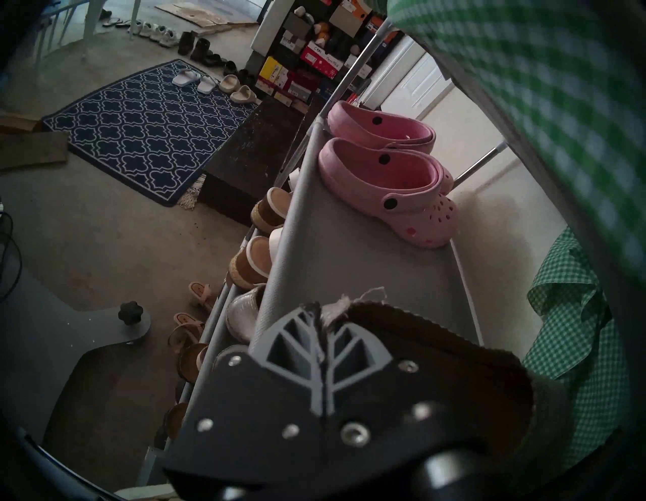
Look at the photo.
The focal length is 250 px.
- I need to know: is the point at (x=117, y=213) over 30 cm from the camera? Answer in JSON.
- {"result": true}
- How far back from the lens is the point at (x=308, y=229) (cm)? Answer in JSON.
- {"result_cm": 22.8}
- Give me the depth of the point at (x=145, y=58). Use cm. Answer in JSON.
- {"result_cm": 128.9}
- what is the distance from camera to the point at (x=358, y=80) minus the distance to the point at (x=114, y=450)
Use cm. Answer in JSON.
- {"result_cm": 119.6}
- If I'm looking through this camera, how far away is the point at (x=199, y=134) (cm)? Answer in JSON.
- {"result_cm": 119.4}
